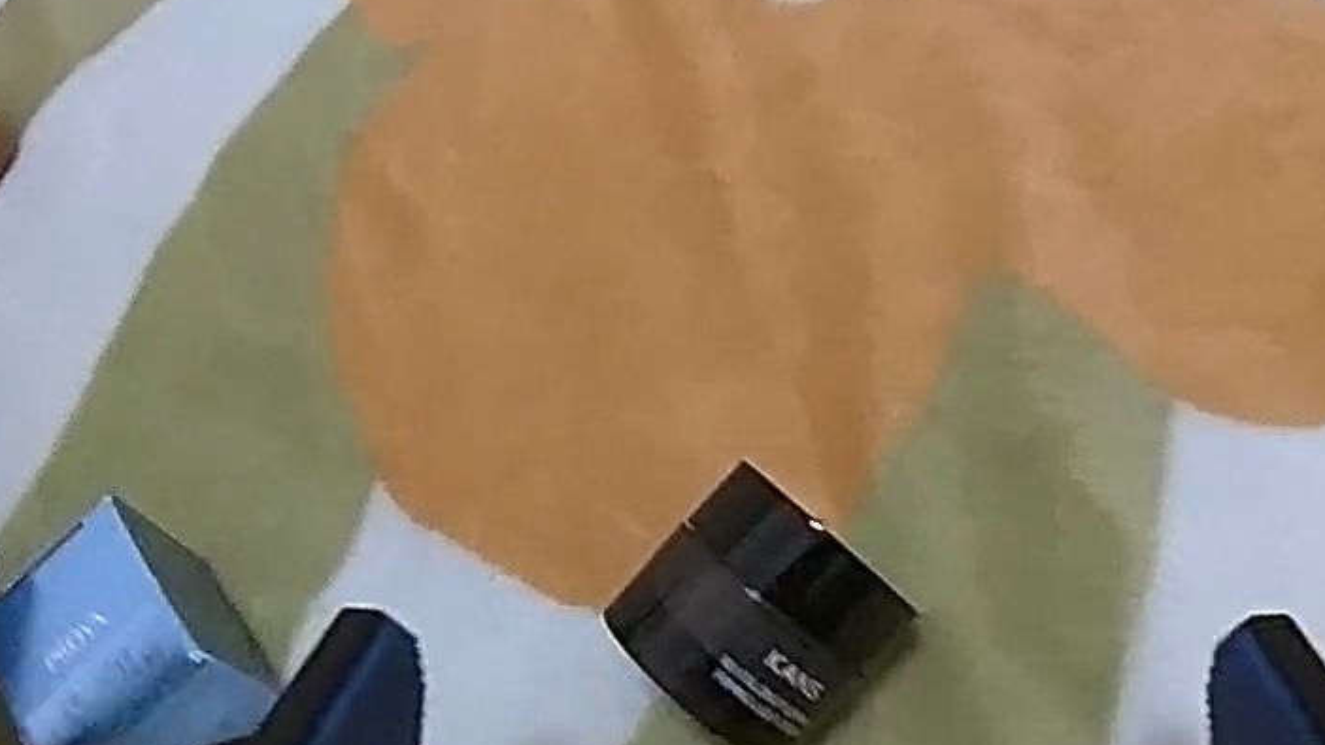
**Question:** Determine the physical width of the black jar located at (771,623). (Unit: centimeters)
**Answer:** 3.6 centimeters.

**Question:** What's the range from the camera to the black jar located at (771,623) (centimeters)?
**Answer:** 15.2 centimeters.

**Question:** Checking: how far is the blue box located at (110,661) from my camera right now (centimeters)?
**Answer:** 14.8 centimeters.

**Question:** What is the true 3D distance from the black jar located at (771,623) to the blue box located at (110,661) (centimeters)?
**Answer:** 10.1 centimeters.

